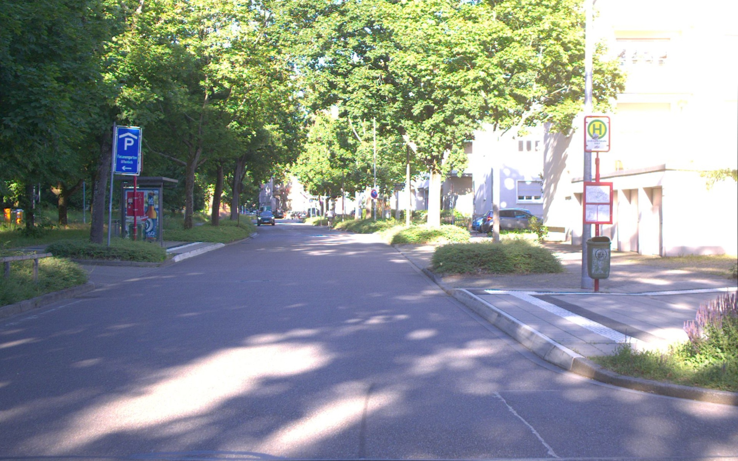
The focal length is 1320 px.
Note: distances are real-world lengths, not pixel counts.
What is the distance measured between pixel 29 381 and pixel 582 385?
15.8ft

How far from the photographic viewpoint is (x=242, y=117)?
5832 centimetres

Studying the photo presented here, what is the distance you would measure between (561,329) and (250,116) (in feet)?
146

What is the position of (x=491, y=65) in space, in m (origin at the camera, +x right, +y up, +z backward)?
(2.83, 3.63, -29.92)

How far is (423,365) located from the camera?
12686mm

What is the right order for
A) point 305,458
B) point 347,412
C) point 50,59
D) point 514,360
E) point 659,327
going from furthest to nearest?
point 50,59 > point 659,327 > point 514,360 > point 347,412 > point 305,458

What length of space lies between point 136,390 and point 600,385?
3.96 m

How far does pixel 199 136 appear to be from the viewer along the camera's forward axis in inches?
2291

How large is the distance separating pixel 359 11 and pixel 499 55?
22.3m

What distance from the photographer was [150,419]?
936 cm

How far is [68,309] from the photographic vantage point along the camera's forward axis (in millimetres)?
19960

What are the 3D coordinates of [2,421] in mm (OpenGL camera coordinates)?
(-2593, -1385, -9384)

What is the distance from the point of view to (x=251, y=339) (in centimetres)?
1502

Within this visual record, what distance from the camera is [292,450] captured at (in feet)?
27.3

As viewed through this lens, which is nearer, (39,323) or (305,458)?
(305,458)

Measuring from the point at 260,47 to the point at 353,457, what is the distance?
174ft

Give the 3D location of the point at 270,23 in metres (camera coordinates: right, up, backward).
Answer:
(-4.53, 9.46, -61.87)

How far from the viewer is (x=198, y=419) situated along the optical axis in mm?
9427

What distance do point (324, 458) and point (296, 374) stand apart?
3.76 m

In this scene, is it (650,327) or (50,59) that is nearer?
(650,327)

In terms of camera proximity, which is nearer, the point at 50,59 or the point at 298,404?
the point at 298,404

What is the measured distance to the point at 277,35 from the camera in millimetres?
60867

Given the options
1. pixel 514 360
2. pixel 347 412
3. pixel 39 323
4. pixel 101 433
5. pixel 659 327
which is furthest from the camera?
pixel 39 323
